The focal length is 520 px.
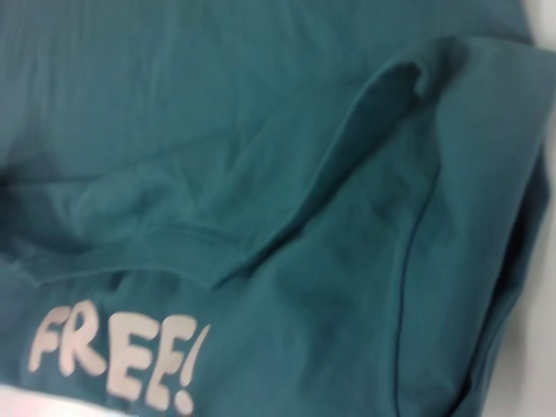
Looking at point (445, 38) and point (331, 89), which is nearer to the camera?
point (445, 38)

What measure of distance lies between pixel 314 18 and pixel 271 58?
0.034m

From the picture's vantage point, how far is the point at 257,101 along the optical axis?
31.3 centimetres

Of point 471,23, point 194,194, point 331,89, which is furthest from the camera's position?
point 194,194

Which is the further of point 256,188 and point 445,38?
point 256,188

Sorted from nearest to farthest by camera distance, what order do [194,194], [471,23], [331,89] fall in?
[471,23], [331,89], [194,194]

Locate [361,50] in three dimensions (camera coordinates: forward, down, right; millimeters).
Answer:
(275, -83, 41)

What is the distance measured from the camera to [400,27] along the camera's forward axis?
263 mm

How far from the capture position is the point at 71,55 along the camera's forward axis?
0.444 meters

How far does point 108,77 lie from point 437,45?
10.40 inches

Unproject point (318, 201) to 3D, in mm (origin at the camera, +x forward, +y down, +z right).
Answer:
(279, -5, 19)

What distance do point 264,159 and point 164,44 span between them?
130 millimetres

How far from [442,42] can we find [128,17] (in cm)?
25.3

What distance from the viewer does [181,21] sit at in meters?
0.362

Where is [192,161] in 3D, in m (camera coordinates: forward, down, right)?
(0.335, -0.031, -0.058)

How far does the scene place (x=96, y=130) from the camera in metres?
0.412

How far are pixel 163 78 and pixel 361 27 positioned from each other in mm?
154

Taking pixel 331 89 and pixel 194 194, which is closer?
pixel 331 89

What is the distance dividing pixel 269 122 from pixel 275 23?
5.9 cm

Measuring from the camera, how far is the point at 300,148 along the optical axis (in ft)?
0.956

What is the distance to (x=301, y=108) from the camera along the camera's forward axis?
293 millimetres

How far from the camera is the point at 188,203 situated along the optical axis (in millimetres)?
335

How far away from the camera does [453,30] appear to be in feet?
0.813
